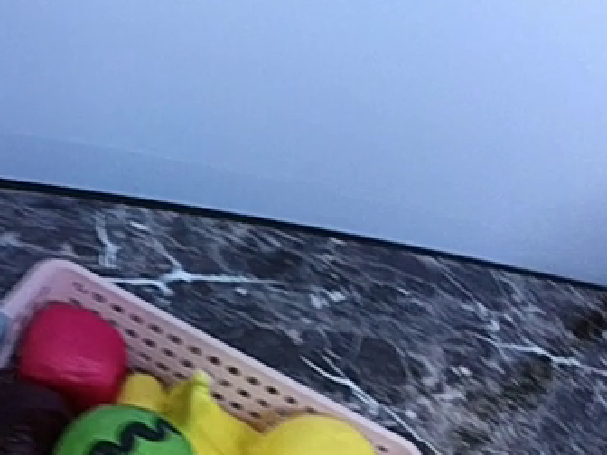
What distance is pixel (546, 192) from the camera at (m)?
0.775 m

is pixel (420, 168) nearer to camera compared to pixel (98, 219)
no

So how far away from us is pixel (174, 239) in this picture (m)?
0.580 m

I'd like to know which is nearer the camera: pixel (315, 80) or pixel (224, 2).
pixel (224, 2)

